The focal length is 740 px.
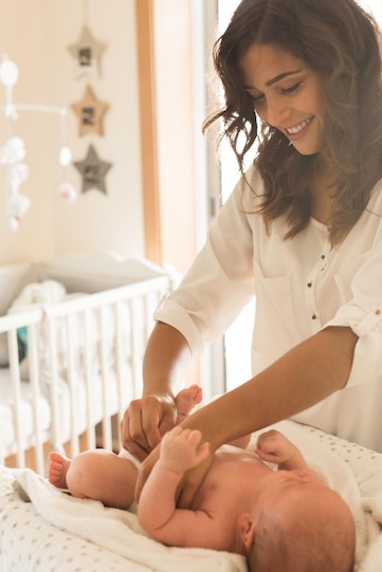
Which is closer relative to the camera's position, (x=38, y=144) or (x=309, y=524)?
(x=309, y=524)

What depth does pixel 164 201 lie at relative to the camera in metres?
3.06

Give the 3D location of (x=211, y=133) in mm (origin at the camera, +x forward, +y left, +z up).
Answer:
(2799, -77, 580)

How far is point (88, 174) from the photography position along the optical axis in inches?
130

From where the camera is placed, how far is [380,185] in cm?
125

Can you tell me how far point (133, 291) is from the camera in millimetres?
2763

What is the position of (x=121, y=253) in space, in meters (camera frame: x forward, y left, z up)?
(3.25, 0.31, 0.14)

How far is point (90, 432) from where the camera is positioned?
2665mm

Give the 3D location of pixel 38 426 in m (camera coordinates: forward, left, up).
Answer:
(2.46, 0.51, -0.47)

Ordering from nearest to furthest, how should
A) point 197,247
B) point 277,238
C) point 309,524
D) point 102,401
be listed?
point 309,524
point 277,238
point 102,401
point 197,247

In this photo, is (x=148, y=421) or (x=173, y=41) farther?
(x=173, y=41)

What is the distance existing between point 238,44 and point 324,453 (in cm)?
69

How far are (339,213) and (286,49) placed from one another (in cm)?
29

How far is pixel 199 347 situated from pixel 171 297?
12 cm

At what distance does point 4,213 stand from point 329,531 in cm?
269

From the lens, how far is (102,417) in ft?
9.09

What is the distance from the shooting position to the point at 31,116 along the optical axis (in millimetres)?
3395

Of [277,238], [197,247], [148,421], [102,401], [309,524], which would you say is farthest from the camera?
[197,247]

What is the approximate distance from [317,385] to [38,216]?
8.53ft

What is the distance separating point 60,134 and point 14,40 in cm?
45

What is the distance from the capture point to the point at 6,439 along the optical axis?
2438 millimetres

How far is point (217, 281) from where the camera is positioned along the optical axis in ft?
4.91

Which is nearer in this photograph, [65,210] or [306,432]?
[306,432]
